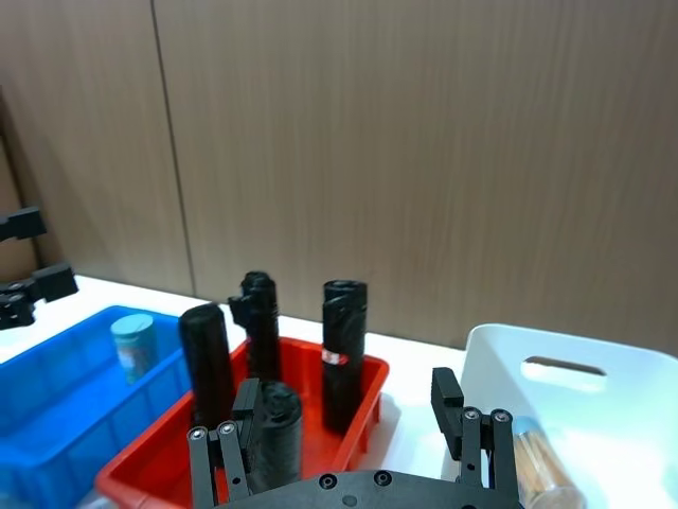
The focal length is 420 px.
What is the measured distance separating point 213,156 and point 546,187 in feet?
1.554

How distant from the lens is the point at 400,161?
21.58 inches

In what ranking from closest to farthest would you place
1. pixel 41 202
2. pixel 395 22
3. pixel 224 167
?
pixel 395 22 < pixel 224 167 < pixel 41 202

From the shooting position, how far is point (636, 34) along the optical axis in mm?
418

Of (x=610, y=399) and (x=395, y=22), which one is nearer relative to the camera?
(x=610, y=399)

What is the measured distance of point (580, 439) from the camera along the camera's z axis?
1.430ft

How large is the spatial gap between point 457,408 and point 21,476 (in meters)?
0.386

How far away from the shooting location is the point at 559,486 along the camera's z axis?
13.55 inches

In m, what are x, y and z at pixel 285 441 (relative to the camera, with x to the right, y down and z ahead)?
(-0.032, 0.115, 0.257)

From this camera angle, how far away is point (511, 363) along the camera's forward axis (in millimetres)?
448

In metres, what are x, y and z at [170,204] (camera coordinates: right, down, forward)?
(-0.285, -0.087, 0.712)

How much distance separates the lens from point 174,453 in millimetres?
388

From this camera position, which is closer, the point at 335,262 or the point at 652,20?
the point at 652,20

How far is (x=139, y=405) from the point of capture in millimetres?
429

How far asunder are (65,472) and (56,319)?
42.4 cm

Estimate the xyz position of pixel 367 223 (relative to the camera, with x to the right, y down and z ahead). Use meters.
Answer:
(0.043, -0.045, 0.595)

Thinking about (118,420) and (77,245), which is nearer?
(118,420)

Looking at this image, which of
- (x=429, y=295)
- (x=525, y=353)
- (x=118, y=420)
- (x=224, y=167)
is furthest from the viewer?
(x=224, y=167)

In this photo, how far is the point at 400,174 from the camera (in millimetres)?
554

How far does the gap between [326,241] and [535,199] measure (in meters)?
0.289

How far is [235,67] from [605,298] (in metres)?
0.578

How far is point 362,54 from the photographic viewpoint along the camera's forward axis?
1.706 ft

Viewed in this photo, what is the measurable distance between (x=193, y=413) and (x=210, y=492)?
1.022 feet
